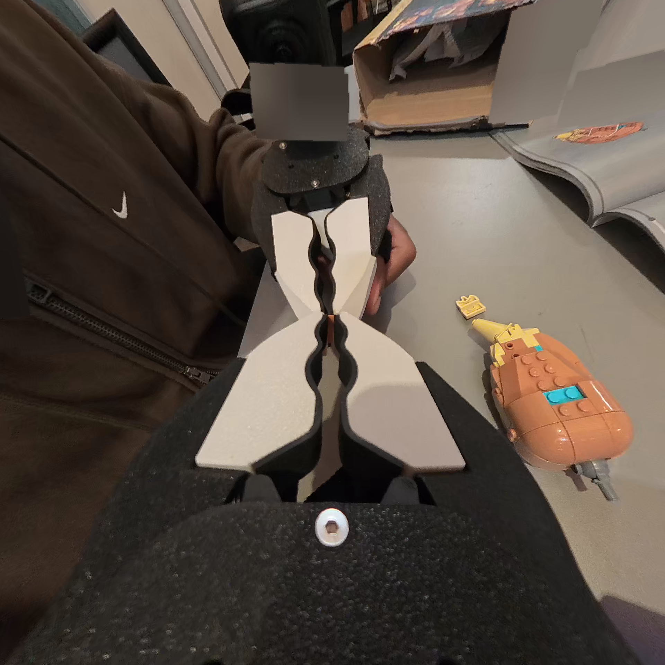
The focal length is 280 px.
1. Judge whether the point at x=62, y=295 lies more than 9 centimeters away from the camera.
Yep.
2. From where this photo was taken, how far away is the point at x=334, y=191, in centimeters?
Roughly 17.8 centimeters from the viewpoint.
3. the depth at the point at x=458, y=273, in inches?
Its depth is about 9.8 inches.
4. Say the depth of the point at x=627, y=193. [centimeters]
Estimated at 21.4 centimeters.
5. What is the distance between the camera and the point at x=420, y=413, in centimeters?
Its depth is about 7.8 centimeters.
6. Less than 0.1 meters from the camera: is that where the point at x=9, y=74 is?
Nope.
